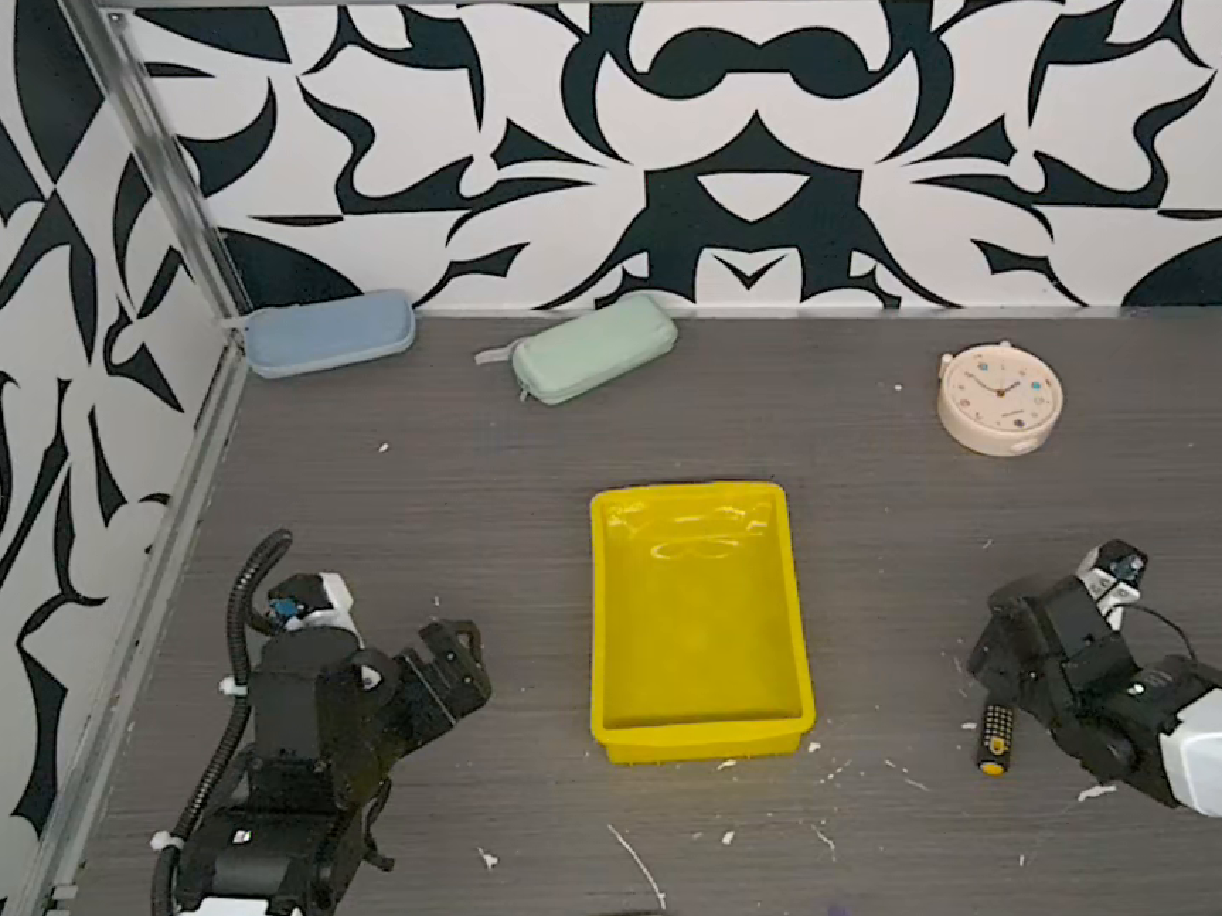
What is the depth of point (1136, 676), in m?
0.67
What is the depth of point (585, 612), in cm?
91.4
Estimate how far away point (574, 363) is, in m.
1.17
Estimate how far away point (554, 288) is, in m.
1.25
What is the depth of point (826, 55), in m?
1.03
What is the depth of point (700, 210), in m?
1.18
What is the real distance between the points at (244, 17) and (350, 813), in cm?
75.3
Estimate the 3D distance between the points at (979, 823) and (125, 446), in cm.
84.0
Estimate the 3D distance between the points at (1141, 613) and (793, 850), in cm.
32.9
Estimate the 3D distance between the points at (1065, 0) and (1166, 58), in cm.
12.6
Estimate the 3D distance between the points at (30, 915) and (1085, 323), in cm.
118.7
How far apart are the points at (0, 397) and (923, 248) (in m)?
0.91
